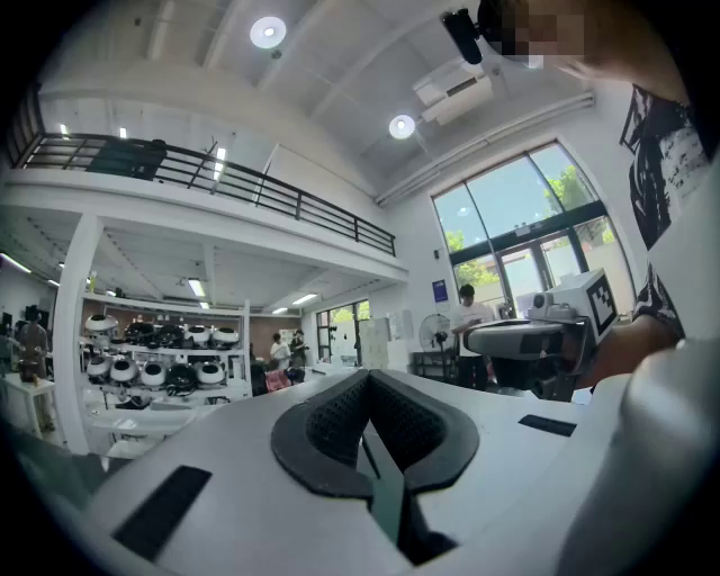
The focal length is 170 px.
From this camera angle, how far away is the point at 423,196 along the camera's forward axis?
420.3 cm

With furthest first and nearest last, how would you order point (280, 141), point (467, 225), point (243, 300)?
1. point (243, 300)
2. point (467, 225)
3. point (280, 141)

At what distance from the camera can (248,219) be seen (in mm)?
1769

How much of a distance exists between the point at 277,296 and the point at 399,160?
5.571m

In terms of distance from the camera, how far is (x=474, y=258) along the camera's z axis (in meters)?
3.402

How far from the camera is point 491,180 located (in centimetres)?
322.3

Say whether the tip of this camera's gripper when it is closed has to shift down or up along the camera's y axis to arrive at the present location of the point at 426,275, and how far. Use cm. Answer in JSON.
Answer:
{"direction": "up", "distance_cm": 35.4}

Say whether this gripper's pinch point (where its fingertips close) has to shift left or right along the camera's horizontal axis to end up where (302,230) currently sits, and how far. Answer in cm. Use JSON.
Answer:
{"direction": "left", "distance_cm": 90.5}

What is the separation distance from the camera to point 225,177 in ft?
6.156

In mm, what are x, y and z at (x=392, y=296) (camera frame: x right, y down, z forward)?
(703, 230, 4494)

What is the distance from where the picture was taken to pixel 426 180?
12.967 ft

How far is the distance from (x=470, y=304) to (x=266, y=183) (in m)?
3.678

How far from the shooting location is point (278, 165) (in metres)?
2.687

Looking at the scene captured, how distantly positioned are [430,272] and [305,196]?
10.151ft

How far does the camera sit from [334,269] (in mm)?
2955

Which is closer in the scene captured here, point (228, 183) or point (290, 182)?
point (228, 183)

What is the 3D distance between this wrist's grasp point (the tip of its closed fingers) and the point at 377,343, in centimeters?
428.2

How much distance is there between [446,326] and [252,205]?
380.9cm

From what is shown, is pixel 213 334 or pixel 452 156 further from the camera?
pixel 452 156

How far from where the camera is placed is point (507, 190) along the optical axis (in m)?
2.946

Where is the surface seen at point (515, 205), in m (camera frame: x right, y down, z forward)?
(3.317, -1.828, 2.830)

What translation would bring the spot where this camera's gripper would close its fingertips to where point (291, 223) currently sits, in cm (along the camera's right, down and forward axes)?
(-102.1, -94.3, 205.0)

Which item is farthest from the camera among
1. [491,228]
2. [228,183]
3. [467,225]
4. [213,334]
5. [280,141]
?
[467,225]

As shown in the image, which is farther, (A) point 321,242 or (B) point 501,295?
(B) point 501,295

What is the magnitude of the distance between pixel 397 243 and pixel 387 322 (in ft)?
7.025

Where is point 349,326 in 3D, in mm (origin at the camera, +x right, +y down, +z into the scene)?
(-578, 1389, 5950)

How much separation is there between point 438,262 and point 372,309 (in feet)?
7.315
